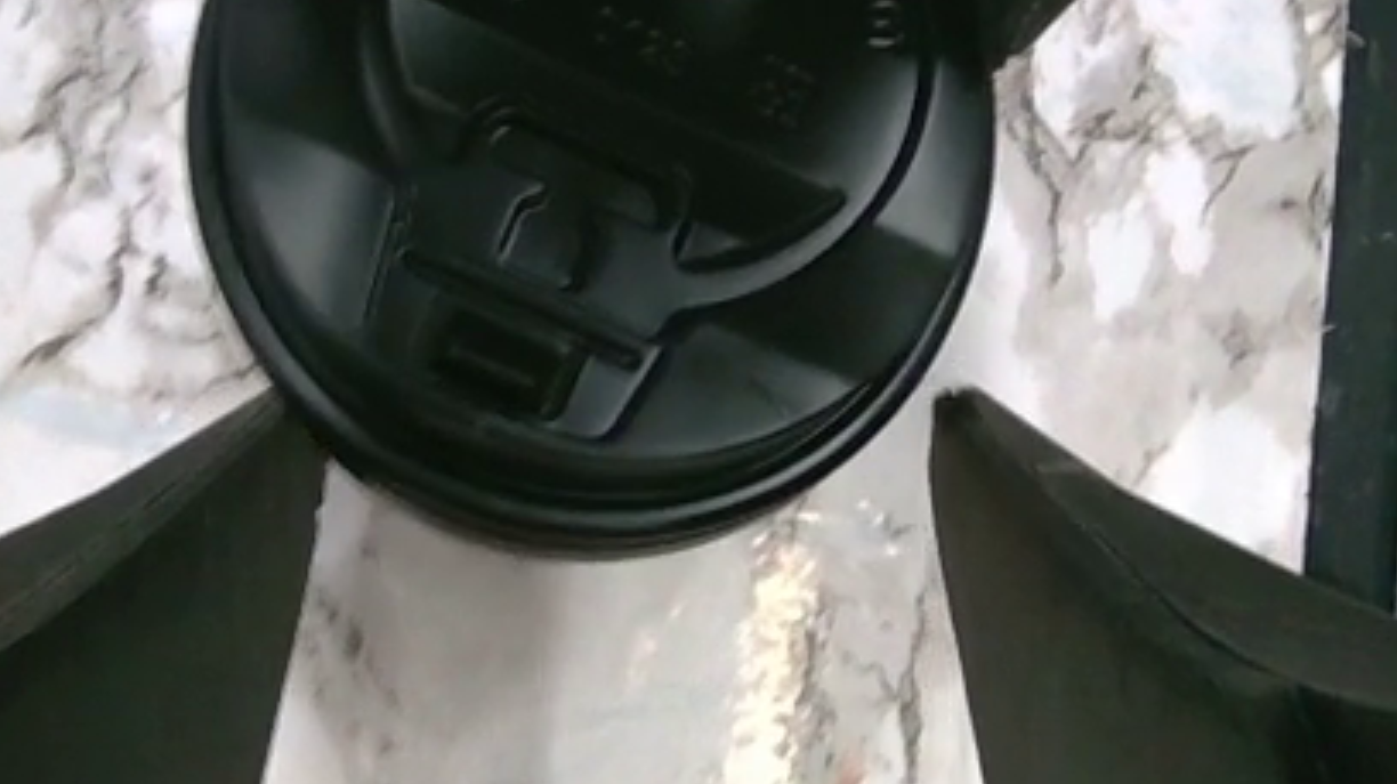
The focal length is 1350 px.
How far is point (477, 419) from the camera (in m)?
0.116
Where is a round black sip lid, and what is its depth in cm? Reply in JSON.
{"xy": [590, 83], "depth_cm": 12.4}
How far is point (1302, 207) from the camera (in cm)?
28.2
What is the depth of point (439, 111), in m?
0.121
